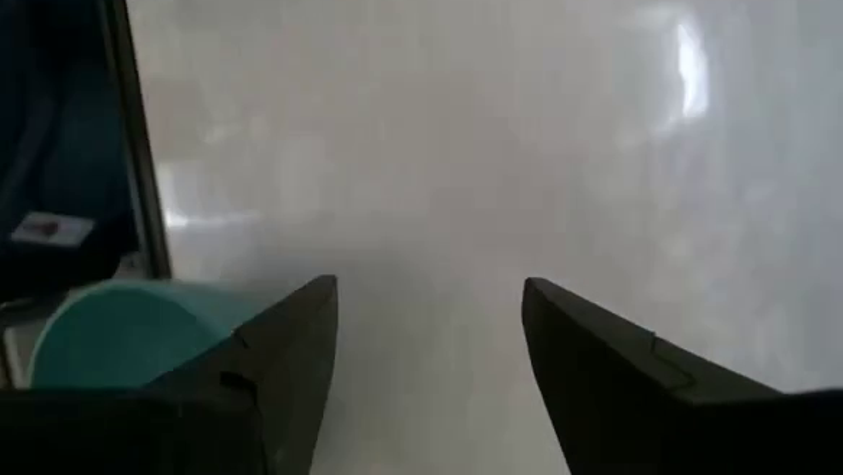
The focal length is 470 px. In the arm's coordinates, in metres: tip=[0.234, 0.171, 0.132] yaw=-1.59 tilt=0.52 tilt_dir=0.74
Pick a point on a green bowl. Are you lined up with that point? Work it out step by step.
Green bowl: at (121, 334)
Going straight down, the gripper lands at: (504, 257)
Error right in the picture ≈ -0.202 m
Error up in the picture ≈ -0.045 m
Picture right, in the arm's axes = (cos(yaw), sin(yaw)) = (cos(-1.59), sin(-1.59)) = (-0.019, -1.000)
Picture up, in the arm's axes = (-sin(yaw), cos(yaw)) = (1.000, -0.019)
Move = error right × picture right + error up × picture up = -0.202 × (-0.019, -1.000) + (-0.045) × (1.000, -0.019) = (-0.041, 0.203) m
New position = tip + move = (0.234, 0.171) + (-0.041, 0.203) = (0.193, 0.374) m
Distance to move = √((-0.041)² + 0.203²) = 0.207 m
Lined up (within 0.02 m)? 0.207 ≥ 0.02, so no
